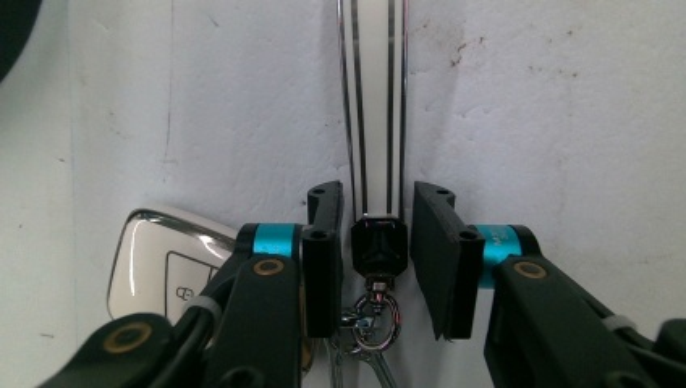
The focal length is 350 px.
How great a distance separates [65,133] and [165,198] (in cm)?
4.1

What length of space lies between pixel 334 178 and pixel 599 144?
0.261 feet

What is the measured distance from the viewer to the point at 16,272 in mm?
128

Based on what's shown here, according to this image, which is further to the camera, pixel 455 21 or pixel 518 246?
pixel 455 21

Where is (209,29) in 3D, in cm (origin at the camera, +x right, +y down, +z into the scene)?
(-4.2, -5.2, 11.0)

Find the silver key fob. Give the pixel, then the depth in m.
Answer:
[165, 267], 0.104 m

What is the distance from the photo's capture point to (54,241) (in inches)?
4.91

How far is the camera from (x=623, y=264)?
0.106m

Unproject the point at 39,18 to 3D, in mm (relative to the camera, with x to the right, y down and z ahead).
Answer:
(-100, -58, 115)

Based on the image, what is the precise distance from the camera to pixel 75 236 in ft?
0.405

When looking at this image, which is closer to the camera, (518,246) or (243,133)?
(518,246)

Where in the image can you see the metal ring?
[372,314]

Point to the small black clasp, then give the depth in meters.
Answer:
(377, 244), 0.091 meters

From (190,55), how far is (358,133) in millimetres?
60

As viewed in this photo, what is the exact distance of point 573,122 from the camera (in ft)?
0.336

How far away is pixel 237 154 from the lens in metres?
0.114

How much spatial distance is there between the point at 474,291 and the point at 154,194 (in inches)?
4.10

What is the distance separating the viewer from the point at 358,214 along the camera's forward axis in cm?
9.8

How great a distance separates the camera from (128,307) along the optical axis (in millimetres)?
108

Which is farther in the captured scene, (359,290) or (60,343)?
(60,343)

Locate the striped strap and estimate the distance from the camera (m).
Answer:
(376, 104), 0.104 m
